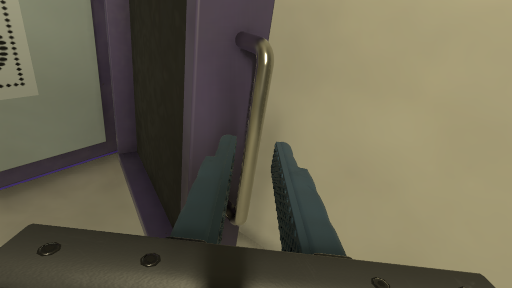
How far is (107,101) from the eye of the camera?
0.78 meters

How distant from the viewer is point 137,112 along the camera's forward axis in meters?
0.73

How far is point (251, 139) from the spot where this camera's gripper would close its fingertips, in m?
0.03

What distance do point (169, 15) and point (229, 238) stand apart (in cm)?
33.6

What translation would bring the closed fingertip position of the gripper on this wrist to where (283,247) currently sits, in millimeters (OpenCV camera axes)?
(14, 40, -83)

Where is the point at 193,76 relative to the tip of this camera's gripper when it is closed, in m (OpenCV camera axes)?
(-0.052, -0.065, 0.027)

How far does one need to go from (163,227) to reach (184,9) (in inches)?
16.64

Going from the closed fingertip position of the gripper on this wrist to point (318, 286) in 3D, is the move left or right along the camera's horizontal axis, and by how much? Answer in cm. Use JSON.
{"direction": "right", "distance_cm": 1.7}

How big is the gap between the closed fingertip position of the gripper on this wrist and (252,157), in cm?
4.1

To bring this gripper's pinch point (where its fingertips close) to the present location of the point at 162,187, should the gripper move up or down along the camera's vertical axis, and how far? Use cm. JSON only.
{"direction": "down", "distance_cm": 8.9}

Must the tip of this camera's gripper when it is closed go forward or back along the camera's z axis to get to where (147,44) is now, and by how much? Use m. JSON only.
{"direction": "forward", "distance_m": 0.341}

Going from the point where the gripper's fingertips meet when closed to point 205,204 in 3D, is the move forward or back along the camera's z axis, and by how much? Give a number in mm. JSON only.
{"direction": "back", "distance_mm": 96}

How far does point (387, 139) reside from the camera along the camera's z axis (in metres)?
0.45

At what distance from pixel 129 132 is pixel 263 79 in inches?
26.48

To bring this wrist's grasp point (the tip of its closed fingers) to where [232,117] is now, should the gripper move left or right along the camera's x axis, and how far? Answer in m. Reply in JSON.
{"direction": "left", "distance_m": 0.022}

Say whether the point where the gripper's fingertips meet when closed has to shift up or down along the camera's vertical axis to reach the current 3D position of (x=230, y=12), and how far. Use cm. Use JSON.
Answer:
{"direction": "up", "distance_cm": 11.5}

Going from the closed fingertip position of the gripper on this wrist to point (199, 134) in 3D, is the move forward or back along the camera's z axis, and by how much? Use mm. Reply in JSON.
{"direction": "forward", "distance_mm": 55}

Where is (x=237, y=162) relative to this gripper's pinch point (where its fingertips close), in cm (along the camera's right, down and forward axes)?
(-1.9, 1.4, 9.8)

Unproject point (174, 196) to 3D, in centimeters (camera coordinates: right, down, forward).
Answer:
(-15.7, 10.1, 53.0)

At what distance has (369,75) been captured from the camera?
17.09 inches
